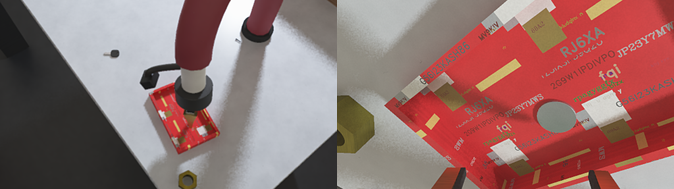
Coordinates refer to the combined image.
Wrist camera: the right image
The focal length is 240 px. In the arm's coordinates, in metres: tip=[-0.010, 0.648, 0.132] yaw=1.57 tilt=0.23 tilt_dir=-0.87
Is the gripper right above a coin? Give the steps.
Coin: pixel (556, 116)
Going straight down, the gripper lands at: (537, 127)
Gap right in the image ~ 0.011 m
Gap up in the image ~ 0.013 m
Image right, in the arm's axes = (cos(yaw), sin(yaw)) = (cos(1.57), sin(1.57)) = (0.001, 1.000)
Image up, in the arm's axes = (-sin(yaw), cos(yaw)) = (-1.000, 0.001)
Move = gap right * image right + gap up * image up = 0.011 * (0.001, 1.000) + 0.013 * (-1.000, 0.001) = (-0.013, 0.011) m
Target = tip + move = (-0.010, 0.648) + (-0.013, 0.011) = (-0.023, 0.659) m
Length of the move = sqrt((-0.013)**2 + 0.011**2) = 0.017 m
Lined up (within 0.02 m)? 0.017 < 0.02, so yes
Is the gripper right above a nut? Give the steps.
Nut: pixel (352, 125)
Going straight down, the gripper lands at: (537, 127)
Gap right in the image ~ -0.128 m
Gap up in the image ~ -0.011 m
Image right, in the arm's axes = (cos(yaw), sin(yaw)) = (cos(1.57), sin(1.57)) = (0.001, 1.000)
Image up, in the arm's axes = (-sin(yaw), cos(yaw)) = (-1.000, 0.001)
Move = gap right * image right + gap up * image up = -0.128 * (0.001, 1.000) + (-0.011) * (-1.000, 0.001) = (0.011, -0.128) m
Target = tip + move = (-0.010, 0.648) + (0.011, -0.128) = (0.001, 0.520) m
Length of the move = sqrt(0.011**2 + (-0.128)**2) = 0.128 m
Lined up (within 0.02 m)? 0.128 >= 0.02, so no
